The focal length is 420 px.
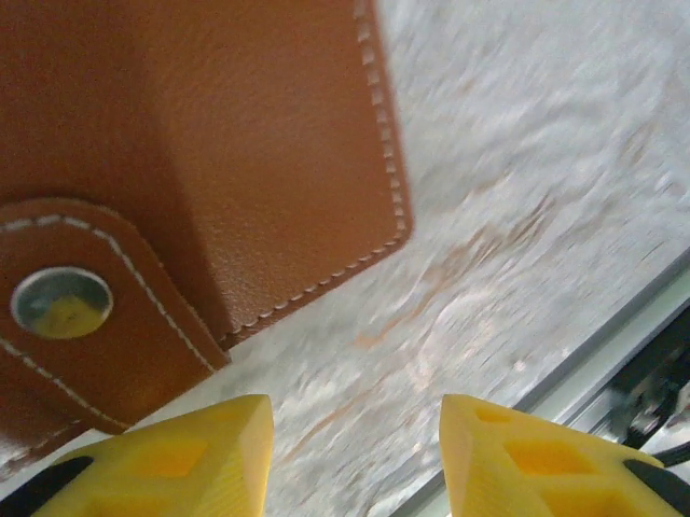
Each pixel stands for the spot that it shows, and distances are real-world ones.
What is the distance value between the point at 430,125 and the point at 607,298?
0.13 m

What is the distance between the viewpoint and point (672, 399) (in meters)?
0.26

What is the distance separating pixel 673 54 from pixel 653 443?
0.824 ft

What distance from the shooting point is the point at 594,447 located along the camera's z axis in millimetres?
67

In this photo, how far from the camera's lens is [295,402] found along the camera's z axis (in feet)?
0.36

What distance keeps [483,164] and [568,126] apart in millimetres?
34

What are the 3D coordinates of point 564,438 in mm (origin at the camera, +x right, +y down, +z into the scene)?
(35, 30, 69)

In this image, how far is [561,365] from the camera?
181 mm

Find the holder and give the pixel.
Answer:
(216, 140)

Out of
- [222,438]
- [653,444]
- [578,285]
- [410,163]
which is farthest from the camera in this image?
[653,444]

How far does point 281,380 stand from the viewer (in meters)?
0.11

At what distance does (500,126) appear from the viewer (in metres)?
0.11

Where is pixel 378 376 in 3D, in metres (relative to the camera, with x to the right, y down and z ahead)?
(0.008, 0.034, 0.123)

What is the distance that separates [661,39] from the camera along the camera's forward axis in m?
0.13

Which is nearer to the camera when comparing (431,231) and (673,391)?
(431,231)

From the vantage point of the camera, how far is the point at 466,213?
0.12 m

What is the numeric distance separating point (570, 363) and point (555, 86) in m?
0.12

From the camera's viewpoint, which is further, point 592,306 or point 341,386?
point 592,306
